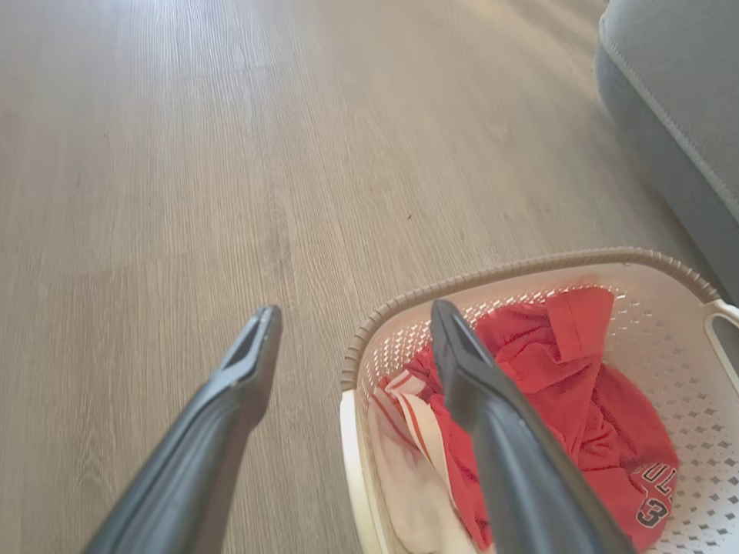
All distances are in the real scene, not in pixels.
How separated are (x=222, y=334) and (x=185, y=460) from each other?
15.27 inches

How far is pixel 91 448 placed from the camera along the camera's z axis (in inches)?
14.74

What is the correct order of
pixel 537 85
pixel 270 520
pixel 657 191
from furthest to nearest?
pixel 537 85 → pixel 657 191 → pixel 270 520

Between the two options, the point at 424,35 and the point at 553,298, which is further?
the point at 424,35

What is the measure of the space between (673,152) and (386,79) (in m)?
0.414

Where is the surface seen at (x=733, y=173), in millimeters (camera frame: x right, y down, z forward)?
(354, -101, 352)

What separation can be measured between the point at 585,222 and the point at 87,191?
682mm

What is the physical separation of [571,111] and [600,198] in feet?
0.554

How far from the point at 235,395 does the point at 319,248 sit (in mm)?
402

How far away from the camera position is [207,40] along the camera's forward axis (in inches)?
25.70

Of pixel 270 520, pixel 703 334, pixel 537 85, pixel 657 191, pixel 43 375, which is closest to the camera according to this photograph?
pixel 703 334

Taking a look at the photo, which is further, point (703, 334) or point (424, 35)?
point (424, 35)

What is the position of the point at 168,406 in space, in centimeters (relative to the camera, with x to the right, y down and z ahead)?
(-21.0, 13.5, 39.2)

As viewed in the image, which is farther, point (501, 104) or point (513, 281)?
point (501, 104)

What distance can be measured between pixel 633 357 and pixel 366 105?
484mm

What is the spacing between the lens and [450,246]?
475 millimetres

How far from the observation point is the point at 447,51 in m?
0.639

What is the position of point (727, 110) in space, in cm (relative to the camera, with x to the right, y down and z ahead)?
(34.3, -15.9, 34.3)

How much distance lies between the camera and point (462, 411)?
0.084 metres

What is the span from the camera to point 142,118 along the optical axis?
1.874ft

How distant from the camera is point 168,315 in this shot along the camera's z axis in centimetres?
43.3

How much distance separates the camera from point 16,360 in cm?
41.2

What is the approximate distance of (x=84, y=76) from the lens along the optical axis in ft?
2.014
